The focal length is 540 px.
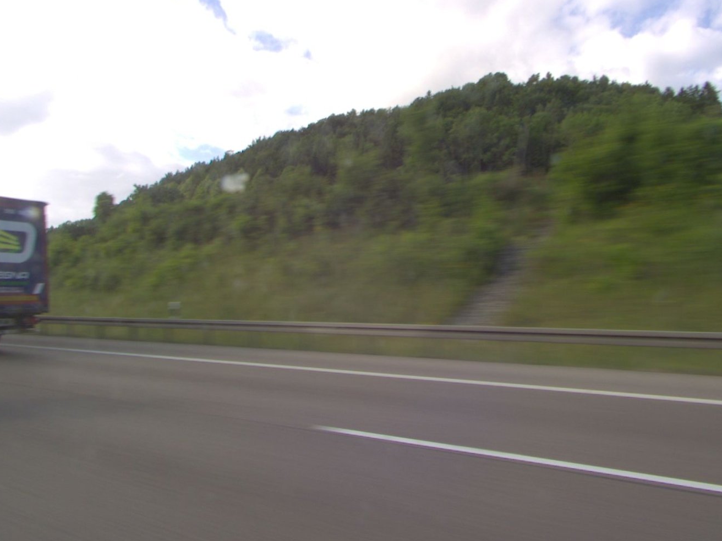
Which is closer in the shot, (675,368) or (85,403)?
(85,403)

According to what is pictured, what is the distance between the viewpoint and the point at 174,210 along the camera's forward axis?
37867mm

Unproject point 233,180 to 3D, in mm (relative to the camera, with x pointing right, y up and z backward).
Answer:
(-9100, 6158, -38972)

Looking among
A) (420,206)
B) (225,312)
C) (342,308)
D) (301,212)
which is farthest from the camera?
(301,212)

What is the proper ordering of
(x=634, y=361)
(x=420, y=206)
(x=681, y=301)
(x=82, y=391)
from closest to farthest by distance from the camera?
(x=82, y=391) → (x=634, y=361) → (x=681, y=301) → (x=420, y=206)

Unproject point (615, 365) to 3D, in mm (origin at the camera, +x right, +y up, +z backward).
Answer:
(5709, -2060, -12009)

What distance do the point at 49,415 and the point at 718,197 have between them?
77.8 ft

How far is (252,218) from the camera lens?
3411 centimetres

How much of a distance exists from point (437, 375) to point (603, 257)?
12043 mm

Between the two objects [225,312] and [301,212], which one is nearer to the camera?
[225,312]

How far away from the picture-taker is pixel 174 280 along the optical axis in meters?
28.5

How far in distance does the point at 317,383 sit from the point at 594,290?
38.5ft

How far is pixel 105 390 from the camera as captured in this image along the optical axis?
872 centimetres

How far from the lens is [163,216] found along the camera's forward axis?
3903 cm

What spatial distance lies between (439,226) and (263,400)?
16.6 m

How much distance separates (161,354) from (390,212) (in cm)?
1728

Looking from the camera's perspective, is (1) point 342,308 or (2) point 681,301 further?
(1) point 342,308

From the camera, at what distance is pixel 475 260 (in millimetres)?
20996

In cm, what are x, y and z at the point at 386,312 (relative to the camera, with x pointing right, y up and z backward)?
(90, -145, -1938)

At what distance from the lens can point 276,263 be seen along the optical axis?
1010 inches

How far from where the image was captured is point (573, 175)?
23683 mm

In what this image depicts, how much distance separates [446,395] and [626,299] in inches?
422

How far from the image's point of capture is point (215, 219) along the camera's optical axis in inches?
1494
